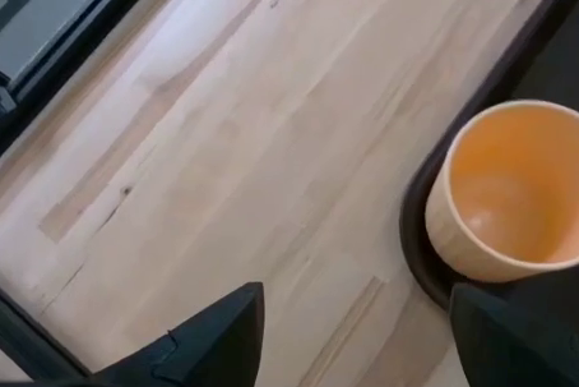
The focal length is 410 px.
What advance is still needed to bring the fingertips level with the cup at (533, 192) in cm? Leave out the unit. 16.4
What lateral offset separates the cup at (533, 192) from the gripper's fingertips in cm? right by 12.3
